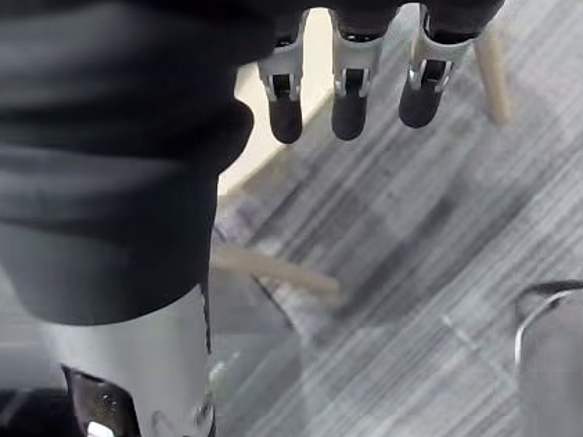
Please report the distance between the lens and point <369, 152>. 68.4 cm.
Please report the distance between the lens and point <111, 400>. 6.1 cm.
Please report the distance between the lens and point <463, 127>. 61.4 cm.
